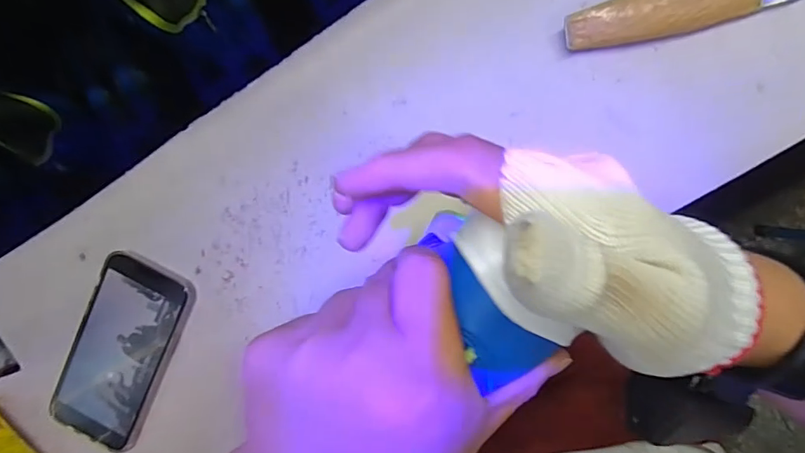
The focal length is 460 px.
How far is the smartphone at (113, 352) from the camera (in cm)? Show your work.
Edge pixels: (156, 266), (85, 435)
Real size parallel to the image plane ≈ 15.8 cm
Size in pixels = √((156 − 85)² + (435 − 266)²) = 183 px
Depth = focal length × real size / size in pixels = 460 × 15.8 / 183 = 39.7 cm
